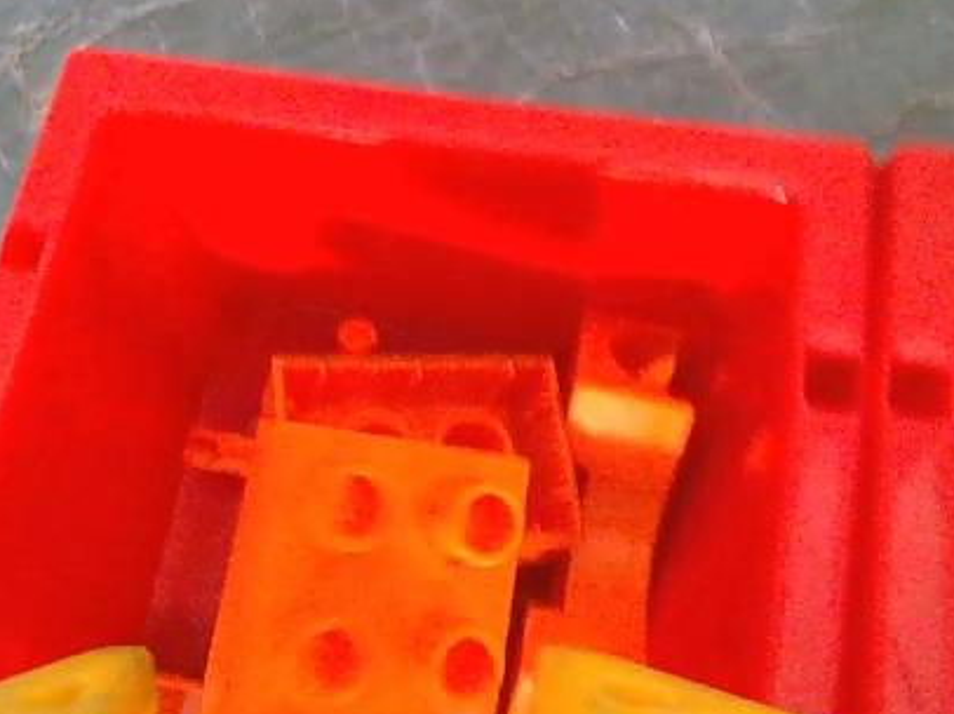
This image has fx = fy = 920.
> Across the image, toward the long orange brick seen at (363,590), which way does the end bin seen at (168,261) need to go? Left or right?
right
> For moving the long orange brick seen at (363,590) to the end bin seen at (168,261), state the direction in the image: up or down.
up
